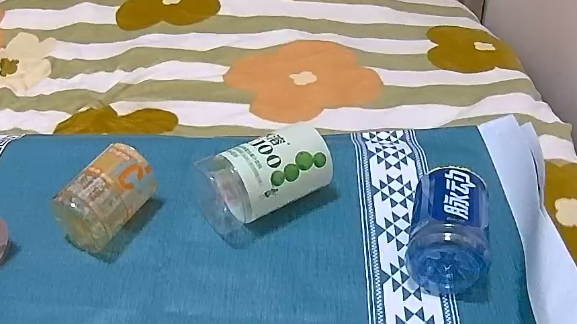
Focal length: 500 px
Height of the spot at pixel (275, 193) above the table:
4 centimetres
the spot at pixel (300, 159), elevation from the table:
5 centimetres
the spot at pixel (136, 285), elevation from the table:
0 centimetres
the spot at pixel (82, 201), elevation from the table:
6 centimetres
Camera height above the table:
32 centimetres
